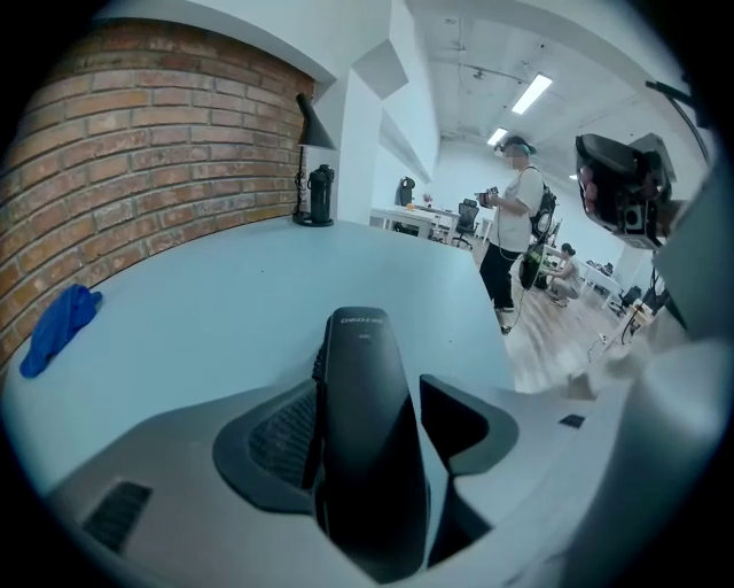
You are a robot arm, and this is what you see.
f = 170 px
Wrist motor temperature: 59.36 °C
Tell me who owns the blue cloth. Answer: Can't tell from the photo.
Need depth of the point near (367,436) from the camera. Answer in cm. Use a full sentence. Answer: From the viewpoint of this photo, the point near (367,436) is 7.4 centimetres away.
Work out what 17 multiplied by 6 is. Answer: 17 multiplied by 6 is 102.
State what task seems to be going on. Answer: Possibly handling items on a table; it's unclear.
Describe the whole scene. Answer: A fisheye view looks over a pale tabletop beside a brick wall, with a crumpled blue cloth on the left and a black object near the wall. A gripper with dark parts fills the foreground. Behind the table, a bright room with white walls holds desks, office chairs, a standing person wearing a backpack and another person crouching low.
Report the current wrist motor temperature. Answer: The wrist motor temperature is 59.36 °C.
